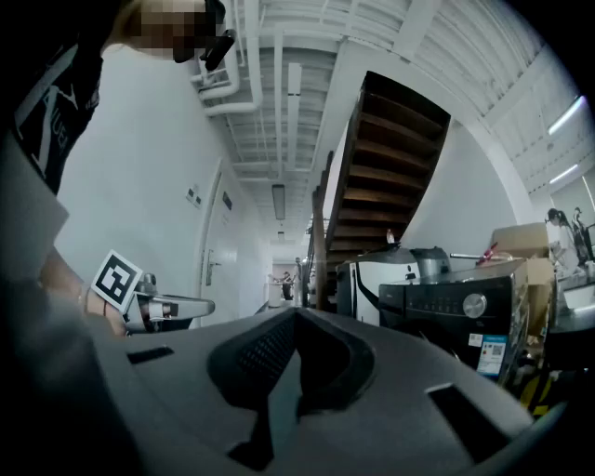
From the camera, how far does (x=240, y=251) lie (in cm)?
210.8

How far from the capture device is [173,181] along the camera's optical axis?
2.431 ft

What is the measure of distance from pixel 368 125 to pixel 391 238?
113.3cm

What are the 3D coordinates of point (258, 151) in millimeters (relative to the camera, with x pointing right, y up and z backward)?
(-547, 1251, -1725)

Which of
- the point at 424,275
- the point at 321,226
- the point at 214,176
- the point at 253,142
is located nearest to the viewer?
the point at 424,275

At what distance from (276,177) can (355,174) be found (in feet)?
3.889

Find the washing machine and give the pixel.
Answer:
(456, 311)

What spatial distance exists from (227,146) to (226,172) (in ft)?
1.155

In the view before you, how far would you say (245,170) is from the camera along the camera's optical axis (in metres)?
1.817

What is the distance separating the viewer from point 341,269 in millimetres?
1293

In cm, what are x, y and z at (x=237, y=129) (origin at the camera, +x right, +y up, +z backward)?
(-74.1, 135.9, -137.4)

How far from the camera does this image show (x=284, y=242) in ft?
12.683

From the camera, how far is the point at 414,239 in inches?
68.26

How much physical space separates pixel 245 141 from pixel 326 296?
7.863 ft

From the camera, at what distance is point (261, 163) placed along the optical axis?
1.684 m

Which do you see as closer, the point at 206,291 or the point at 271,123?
the point at 206,291

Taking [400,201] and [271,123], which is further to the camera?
[400,201]

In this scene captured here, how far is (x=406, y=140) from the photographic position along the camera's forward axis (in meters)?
1.144
